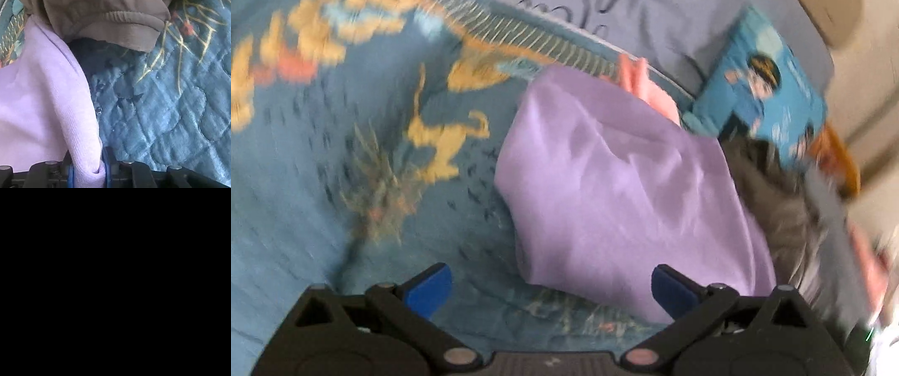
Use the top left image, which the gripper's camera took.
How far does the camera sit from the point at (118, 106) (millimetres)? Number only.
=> 171
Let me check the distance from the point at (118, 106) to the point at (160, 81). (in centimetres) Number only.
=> 4.1
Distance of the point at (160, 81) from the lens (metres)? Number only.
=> 0.149
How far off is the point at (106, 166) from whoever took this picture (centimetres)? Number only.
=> 10.6
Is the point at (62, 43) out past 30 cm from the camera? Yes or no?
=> no
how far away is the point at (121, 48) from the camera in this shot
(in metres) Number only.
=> 0.182
